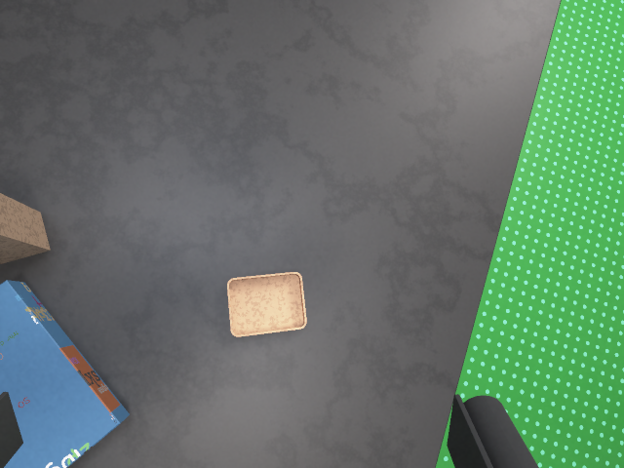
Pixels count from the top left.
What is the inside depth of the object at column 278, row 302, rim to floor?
~0.3 in

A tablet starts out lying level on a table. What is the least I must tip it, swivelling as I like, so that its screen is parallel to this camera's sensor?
~14 degrees

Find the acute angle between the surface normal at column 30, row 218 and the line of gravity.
~90 degrees

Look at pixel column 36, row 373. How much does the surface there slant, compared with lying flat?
~0 degrees

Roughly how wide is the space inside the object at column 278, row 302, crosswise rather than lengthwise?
~1.8 in

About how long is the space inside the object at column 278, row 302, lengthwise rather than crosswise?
~2.4 in

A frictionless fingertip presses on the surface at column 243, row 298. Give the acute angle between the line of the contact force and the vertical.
~0 degrees

